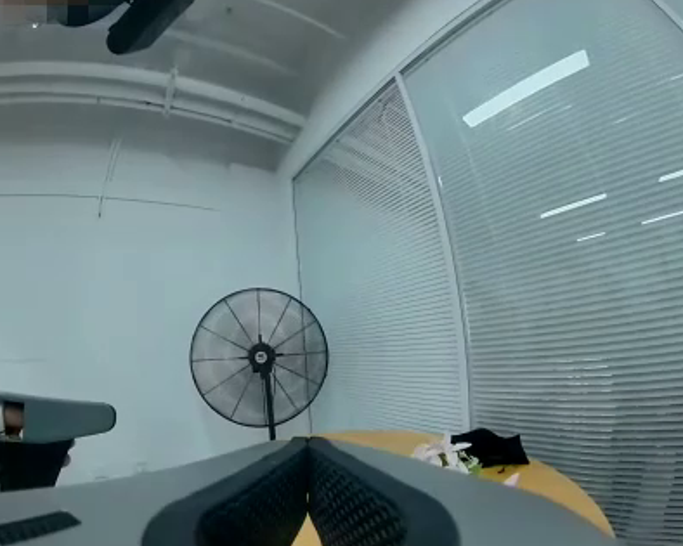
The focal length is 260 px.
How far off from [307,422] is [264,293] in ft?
3.077

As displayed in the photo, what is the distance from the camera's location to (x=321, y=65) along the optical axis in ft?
6.051

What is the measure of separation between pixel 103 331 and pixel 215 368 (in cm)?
76.3

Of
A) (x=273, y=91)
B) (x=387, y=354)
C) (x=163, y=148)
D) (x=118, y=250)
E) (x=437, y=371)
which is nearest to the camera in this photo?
(x=437, y=371)

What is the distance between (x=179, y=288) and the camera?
1515 mm

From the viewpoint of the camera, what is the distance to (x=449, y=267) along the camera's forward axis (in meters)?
0.983

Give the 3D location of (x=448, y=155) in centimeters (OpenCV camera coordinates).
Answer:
(44.3, -48.9, 103.4)

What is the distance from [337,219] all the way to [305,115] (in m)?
1.063

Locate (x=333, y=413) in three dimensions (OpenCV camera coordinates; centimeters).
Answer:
(-3.1, 82.6, 140.8)

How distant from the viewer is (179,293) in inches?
59.38

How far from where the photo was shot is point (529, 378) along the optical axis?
71.1cm

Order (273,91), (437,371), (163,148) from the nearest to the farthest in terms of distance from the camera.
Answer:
(437,371)
(163,148)
(273,91)

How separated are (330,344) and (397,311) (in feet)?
1.757

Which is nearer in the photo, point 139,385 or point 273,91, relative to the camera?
point 139,385

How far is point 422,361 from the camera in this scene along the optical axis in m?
1.028

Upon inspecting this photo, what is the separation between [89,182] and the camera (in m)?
1.304

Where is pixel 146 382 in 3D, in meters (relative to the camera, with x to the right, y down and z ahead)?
(-1.175, 0.644, 1.232)

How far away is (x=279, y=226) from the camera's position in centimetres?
212.3

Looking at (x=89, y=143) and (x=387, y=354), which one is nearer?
(x=387, y=354)

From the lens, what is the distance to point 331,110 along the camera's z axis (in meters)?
1.706

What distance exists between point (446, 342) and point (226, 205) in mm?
1783

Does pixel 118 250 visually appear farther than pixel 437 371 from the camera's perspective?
Yes

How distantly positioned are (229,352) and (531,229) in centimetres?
149.5
